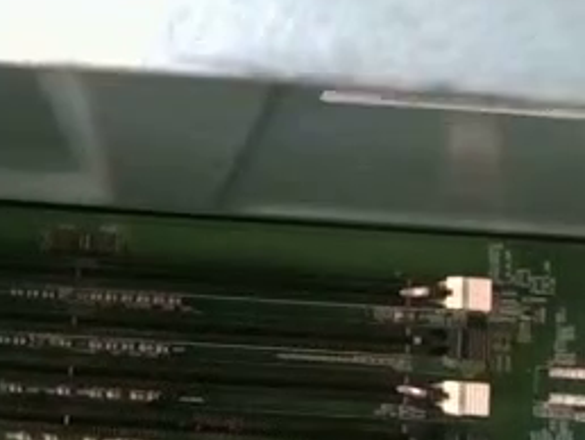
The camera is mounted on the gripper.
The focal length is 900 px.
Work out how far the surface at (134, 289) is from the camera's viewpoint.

roughly 19.1 cm

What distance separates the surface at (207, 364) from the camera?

roughly 19.2 cm

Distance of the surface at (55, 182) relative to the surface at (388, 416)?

roughly 8.6 cm

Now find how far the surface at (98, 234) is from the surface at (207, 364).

roughly 3.6 cm

